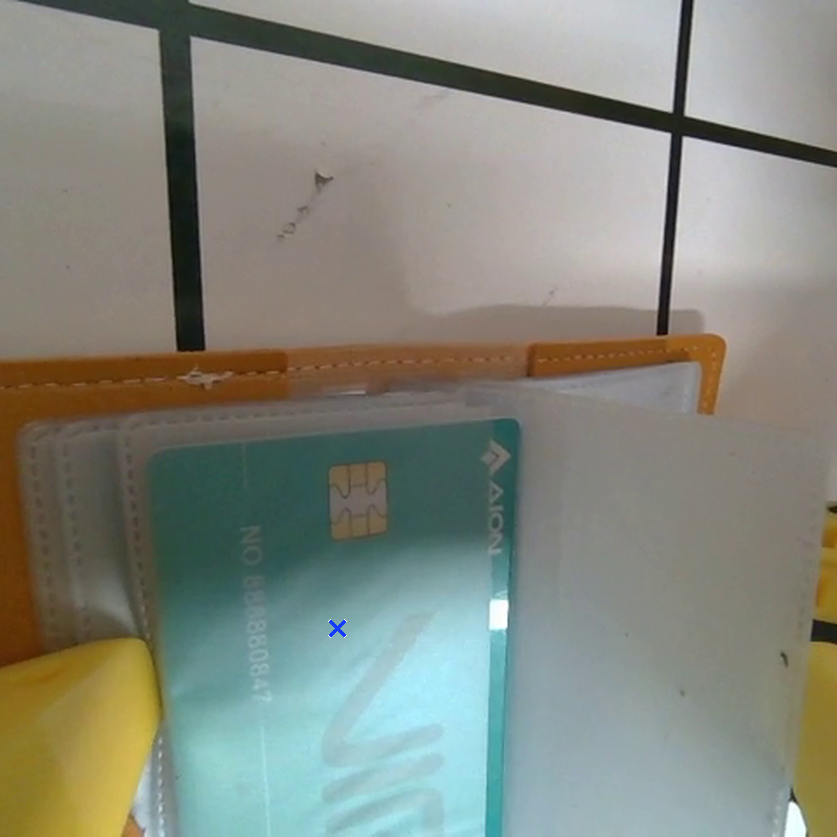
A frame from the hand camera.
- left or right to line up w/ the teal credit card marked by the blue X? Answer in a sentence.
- To line up with the teal credit card marked by the blue X, the gripper must shift left.
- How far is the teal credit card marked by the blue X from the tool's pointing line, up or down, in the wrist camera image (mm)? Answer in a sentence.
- To bring the jaws onto the teal credit card marked by the blue X vertically in the wrist view, the gripper should travel 2 millimeters up.
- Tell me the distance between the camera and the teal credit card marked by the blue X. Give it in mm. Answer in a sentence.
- From where the picture was taken, the teal credit card marked by the blue X is about 99 millimeters away.
